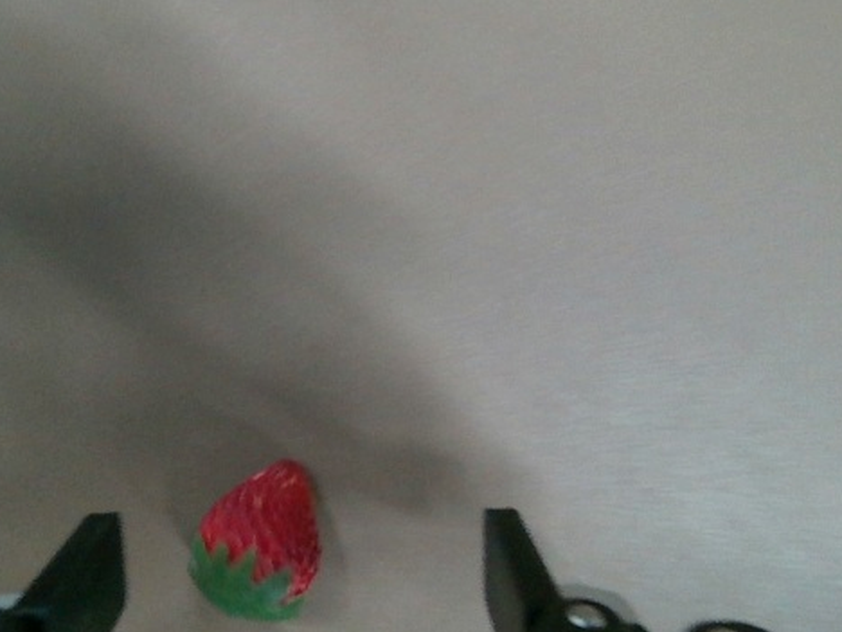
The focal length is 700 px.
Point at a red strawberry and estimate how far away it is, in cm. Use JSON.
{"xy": [256, 560], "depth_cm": 15.8}
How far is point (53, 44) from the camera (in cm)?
19.1
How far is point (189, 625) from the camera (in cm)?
17.5
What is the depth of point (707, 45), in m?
0.172
